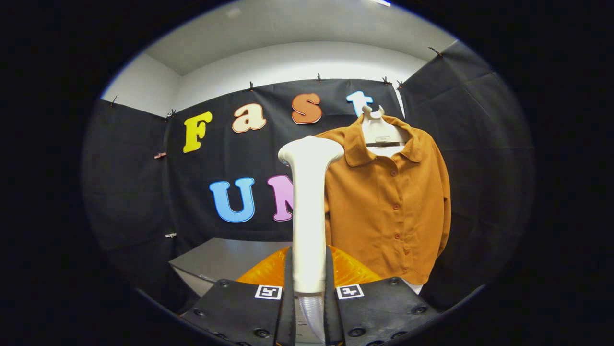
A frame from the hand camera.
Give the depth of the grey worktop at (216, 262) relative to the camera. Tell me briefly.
About 0.377 m from the camera.
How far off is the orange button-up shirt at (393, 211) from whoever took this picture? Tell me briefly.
Roughly 0.369 m.
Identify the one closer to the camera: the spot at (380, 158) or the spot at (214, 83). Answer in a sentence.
It looks like the spot at (380, 158) is nearer.
